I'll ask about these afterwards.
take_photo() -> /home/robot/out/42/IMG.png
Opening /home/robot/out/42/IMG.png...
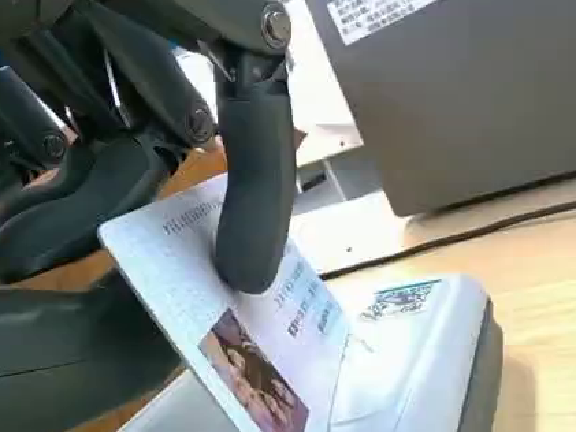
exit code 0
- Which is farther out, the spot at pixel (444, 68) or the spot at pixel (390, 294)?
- the spot at pixel (444, 68)
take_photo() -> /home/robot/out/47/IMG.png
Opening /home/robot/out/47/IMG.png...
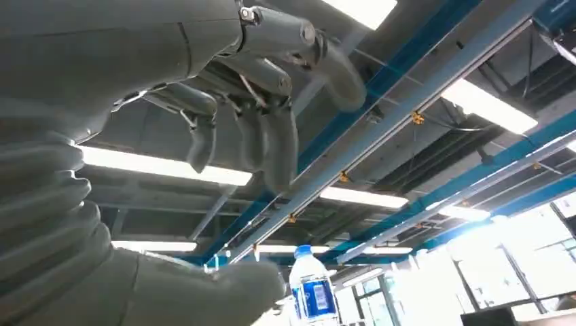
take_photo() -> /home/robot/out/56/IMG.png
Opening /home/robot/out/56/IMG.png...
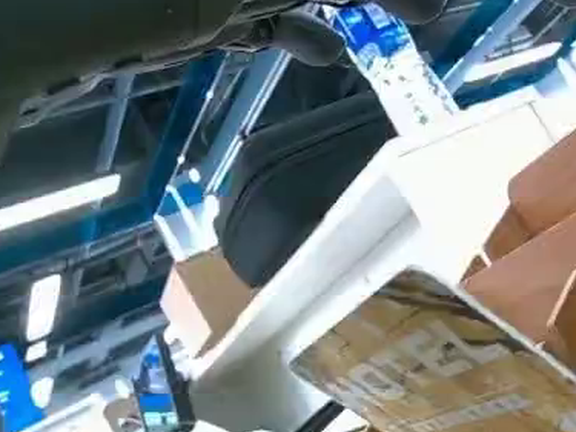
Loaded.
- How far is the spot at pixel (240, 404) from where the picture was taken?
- 123.1 cm
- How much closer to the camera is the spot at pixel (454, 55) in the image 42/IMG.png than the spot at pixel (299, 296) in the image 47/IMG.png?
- 8.2 cm
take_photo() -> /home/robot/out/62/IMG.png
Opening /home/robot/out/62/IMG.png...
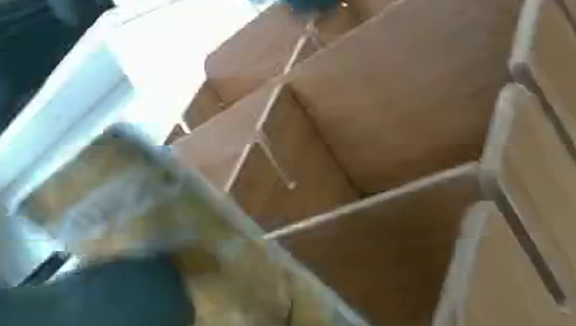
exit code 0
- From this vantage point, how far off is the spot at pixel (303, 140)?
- 21.8 cm
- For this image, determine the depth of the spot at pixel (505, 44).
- 17.2 cm
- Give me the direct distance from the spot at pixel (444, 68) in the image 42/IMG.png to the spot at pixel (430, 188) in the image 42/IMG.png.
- 8.2 cm
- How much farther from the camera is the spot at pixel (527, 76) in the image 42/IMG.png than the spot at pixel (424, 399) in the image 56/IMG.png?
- 26.7 cm
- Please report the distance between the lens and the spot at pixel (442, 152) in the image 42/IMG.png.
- 39.7 cm
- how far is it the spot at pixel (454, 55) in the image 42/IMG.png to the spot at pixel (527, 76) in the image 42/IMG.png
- 4.5 cm
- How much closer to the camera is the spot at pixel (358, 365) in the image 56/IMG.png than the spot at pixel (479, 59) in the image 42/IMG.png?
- 26.7 cm
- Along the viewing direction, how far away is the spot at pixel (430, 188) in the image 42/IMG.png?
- 40.9 cm
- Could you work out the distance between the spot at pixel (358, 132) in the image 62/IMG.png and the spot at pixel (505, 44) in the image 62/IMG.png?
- 5.8 cm
